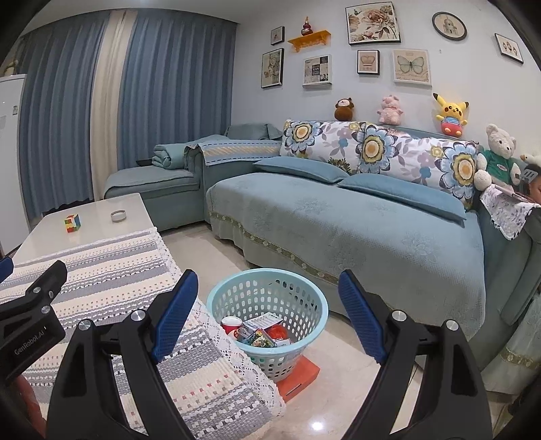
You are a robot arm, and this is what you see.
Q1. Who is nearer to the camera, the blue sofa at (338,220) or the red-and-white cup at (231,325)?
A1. The red-and-white cup, I think.

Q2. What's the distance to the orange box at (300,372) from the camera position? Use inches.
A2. I'd estimate 19.1 in.

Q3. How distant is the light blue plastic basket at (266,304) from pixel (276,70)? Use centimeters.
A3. Somewhere around 215.8 cm.

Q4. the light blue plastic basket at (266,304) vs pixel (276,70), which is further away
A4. My answer is pixel (276,70).

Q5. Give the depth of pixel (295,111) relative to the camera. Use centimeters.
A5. I'd say 176.7 cm.

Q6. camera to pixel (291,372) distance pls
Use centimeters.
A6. Roughly 46.0 cm.

